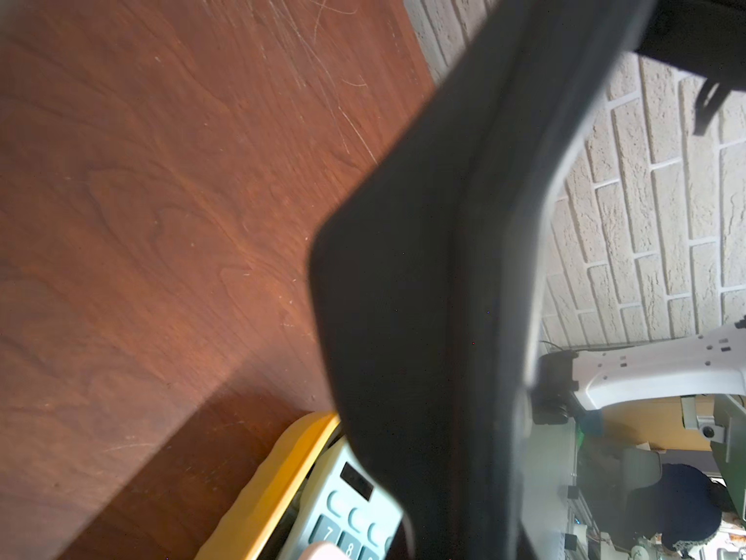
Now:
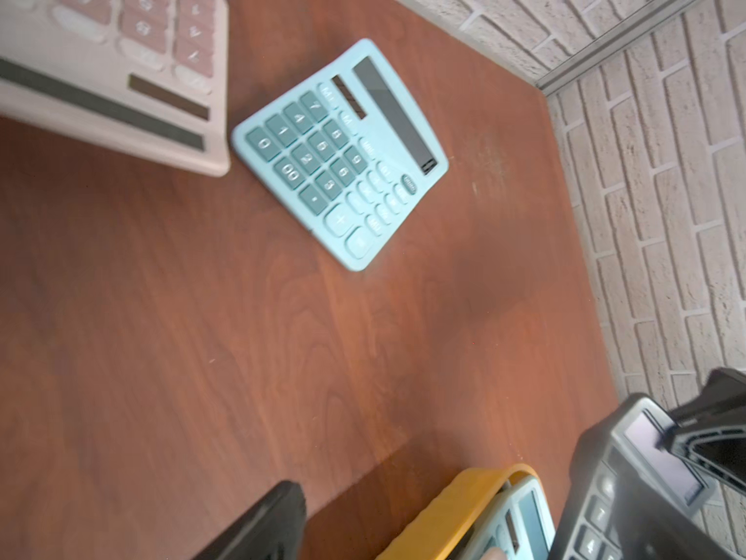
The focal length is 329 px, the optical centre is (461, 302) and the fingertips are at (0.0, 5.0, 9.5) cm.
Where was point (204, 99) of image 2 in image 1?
out of view
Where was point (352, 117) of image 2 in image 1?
out of view
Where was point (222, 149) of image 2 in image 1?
out of view
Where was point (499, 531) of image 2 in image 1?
[331, 504]
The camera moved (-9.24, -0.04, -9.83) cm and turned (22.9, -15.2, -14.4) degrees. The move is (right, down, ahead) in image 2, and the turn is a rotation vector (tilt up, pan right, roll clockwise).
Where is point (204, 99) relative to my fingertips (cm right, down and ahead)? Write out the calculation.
In image 1: out of view, so can't triangulate
Depth by eye ≈ 19.0 cm
Right of the camera ≈ -14.9 cm
Down from the camera ≈ -11.0 cm
From the fingertips = (right, down, depth) - fingertips = (-14.9, -11.0, 19.0) - (0.0, 5.0, 9.5) = (-14.9, -16.0, 9.5) cm
Between the fingers? no
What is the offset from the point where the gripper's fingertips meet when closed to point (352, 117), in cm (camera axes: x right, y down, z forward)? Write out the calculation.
In image 1: out of view, so can't triangulate
Depth by eye ≈ 26.5 cm
Right of the camera ≈ -8.8 cm
Down from the camera ≈ -14.0 cm
From the fingertips = (right, down, depth) - fingertips = (-8.8, -14.0, 26.5) - (0.0, 5.0, 9.5) = (-8.8, -19.0, 17.0) cm
Between the fingers? no
